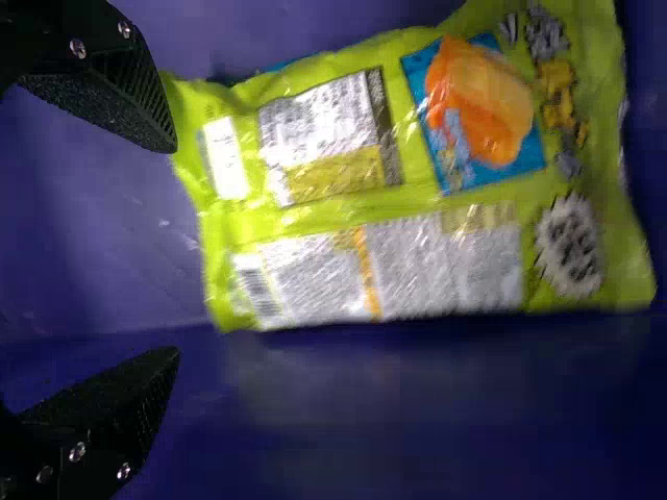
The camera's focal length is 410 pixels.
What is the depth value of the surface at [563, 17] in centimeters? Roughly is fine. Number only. 19
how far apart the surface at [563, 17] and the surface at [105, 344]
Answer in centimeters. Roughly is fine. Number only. 34
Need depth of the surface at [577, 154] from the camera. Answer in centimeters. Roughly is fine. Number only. 20
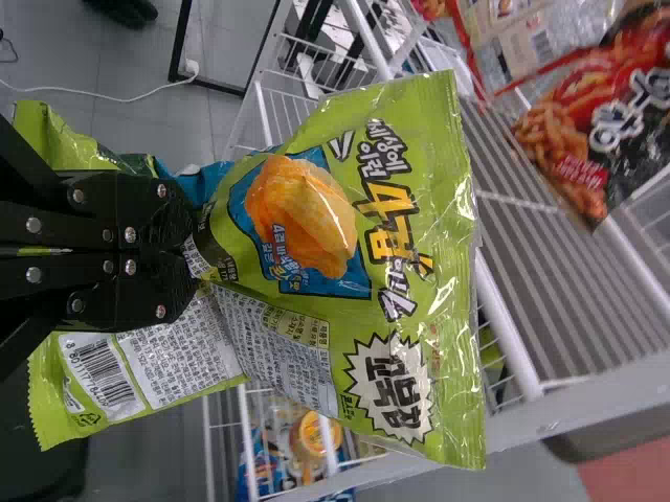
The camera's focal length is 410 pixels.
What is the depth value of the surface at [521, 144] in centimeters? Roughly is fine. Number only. 47
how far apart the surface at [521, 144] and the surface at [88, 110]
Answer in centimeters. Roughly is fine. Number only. 141
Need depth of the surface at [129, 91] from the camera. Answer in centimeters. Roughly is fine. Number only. 149
